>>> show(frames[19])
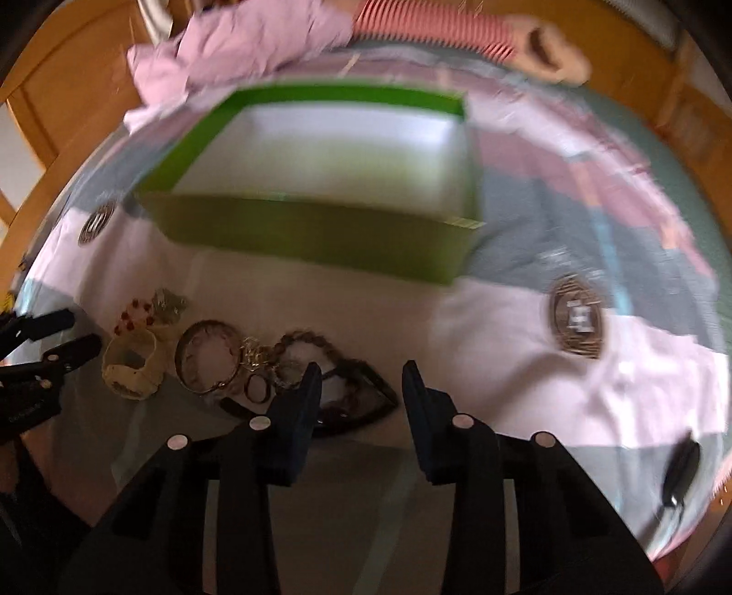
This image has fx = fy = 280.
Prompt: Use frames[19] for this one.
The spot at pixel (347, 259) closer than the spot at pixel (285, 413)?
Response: No

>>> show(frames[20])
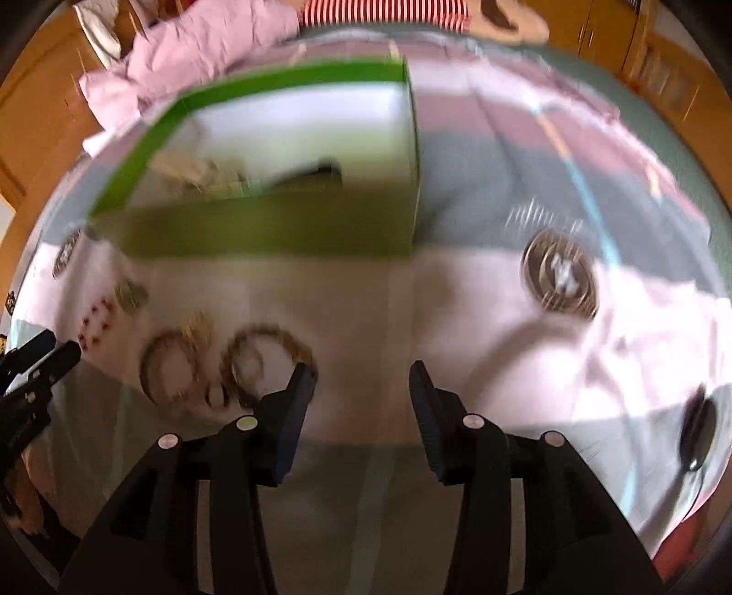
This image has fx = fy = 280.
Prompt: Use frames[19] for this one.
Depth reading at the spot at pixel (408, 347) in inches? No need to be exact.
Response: 7 inches

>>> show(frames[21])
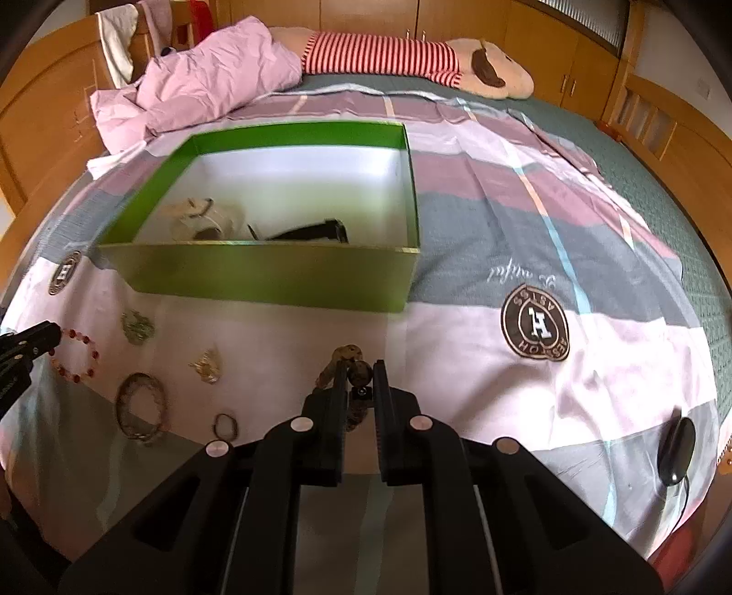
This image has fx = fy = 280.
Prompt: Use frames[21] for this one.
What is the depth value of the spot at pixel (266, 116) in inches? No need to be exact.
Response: 18 inches

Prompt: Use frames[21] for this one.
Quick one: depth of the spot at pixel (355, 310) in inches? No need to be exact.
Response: 9 inches

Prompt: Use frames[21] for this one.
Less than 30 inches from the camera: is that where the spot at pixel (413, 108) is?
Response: Yes

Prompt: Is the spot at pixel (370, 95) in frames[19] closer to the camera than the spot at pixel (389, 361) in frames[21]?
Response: No

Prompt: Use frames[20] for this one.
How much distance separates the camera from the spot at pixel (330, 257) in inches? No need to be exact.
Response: 8 inches

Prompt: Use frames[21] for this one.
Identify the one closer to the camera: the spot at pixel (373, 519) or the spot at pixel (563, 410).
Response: The spot at pixel (373, 519)

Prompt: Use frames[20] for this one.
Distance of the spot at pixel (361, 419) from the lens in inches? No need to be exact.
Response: 6 inches

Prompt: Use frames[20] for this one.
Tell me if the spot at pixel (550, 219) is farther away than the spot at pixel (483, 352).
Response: Yes

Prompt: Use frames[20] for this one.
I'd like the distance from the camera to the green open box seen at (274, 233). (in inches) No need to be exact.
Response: 7 inches

